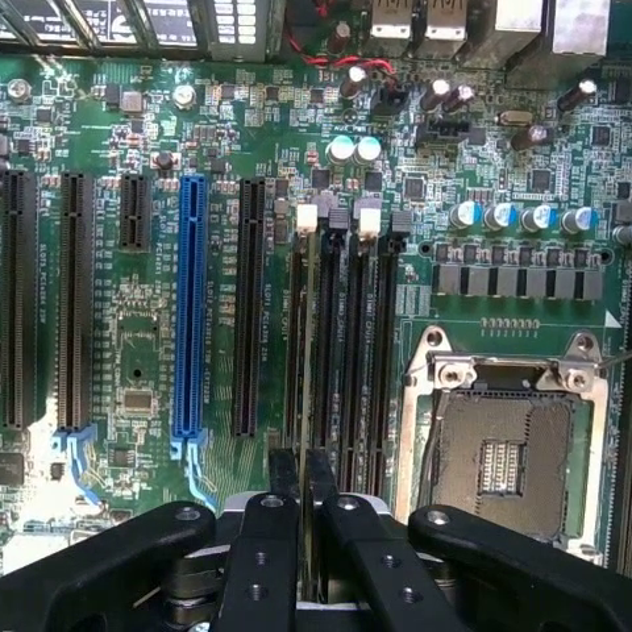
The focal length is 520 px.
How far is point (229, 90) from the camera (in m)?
0.181
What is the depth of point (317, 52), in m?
0.178
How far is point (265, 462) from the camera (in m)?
0.188
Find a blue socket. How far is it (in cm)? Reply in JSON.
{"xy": [187, 310], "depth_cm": 18.0}
